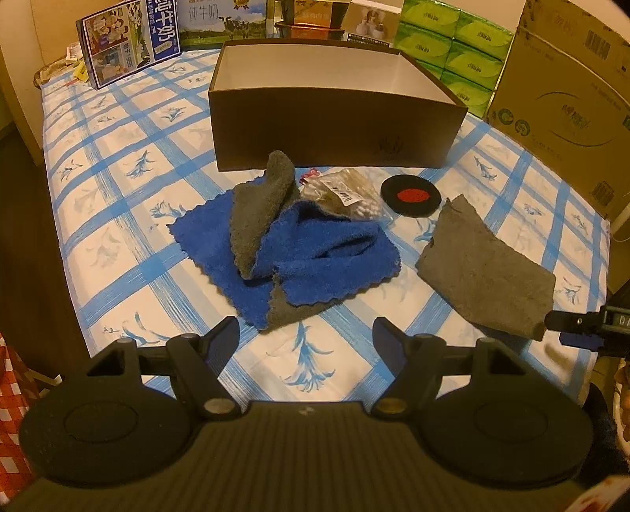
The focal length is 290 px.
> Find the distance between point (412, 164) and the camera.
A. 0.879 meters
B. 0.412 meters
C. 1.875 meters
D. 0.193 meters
B
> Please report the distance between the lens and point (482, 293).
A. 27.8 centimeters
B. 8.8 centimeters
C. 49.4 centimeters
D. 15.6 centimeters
A
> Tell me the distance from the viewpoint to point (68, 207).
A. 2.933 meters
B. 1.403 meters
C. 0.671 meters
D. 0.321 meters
D
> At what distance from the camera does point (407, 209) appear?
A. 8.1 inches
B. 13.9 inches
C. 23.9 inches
B
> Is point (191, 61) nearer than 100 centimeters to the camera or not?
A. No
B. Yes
B
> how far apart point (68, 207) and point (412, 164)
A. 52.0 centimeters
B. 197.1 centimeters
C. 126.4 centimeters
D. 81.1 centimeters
A
